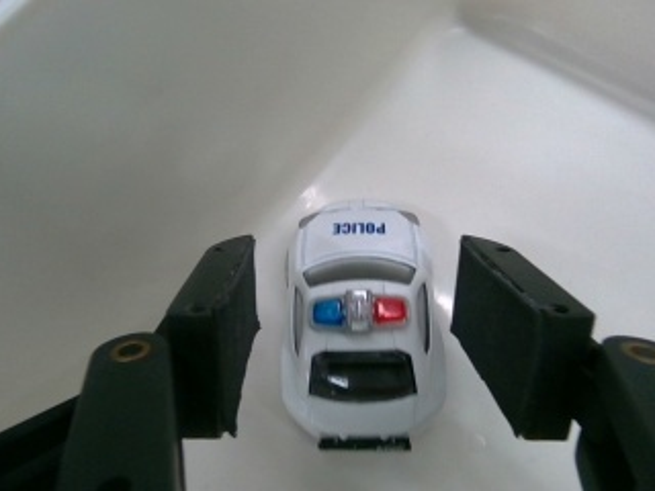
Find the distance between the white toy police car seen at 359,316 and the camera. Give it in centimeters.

10.1 centimeters

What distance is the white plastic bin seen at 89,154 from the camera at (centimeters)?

8.1 centimeters

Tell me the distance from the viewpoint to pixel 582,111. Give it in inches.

5.9 inches

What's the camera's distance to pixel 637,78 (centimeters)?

14.3 centimeters

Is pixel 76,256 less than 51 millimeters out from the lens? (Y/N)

N

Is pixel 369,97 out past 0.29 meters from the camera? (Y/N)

N

